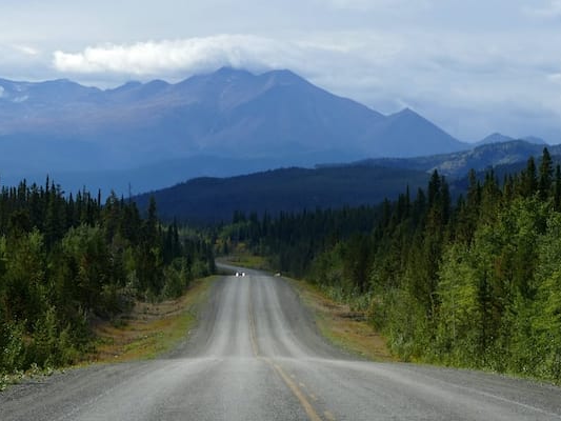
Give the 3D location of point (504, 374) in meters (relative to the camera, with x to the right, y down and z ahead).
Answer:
(8.78, 6.42, 34.23)

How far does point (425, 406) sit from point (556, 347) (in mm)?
28590

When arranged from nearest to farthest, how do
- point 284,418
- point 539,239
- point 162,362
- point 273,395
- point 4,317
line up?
point 284,418 → point 273,395 → point 162,362 → point 4,317 → point 539,239

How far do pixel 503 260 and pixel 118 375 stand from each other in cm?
4068

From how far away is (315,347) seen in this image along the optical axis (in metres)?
65.6

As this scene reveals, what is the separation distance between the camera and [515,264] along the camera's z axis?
59482 mm

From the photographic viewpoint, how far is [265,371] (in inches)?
1142

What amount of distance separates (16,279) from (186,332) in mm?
22570

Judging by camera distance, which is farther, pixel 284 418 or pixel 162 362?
pixel 162 362

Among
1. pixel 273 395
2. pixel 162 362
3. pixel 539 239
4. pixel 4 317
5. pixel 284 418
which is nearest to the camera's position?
pixel 284 418

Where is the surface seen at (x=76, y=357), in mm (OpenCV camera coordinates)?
(-13326, 9579, 55885)

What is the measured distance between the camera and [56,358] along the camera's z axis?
4599cm

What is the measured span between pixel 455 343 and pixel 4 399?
1832 inches

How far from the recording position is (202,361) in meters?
38.3

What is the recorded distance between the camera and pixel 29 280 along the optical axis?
2283 inches

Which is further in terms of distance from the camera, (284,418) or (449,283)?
(449,283)

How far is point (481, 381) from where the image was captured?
25.8 metres

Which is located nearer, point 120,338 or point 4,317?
point 4,317

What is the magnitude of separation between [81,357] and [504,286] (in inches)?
1145

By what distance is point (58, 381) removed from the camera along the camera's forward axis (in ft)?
80.7

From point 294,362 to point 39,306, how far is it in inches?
962

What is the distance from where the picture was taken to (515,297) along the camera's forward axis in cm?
5730

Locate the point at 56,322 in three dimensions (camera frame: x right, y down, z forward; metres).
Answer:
(-15.54, 7.77, 59.30)
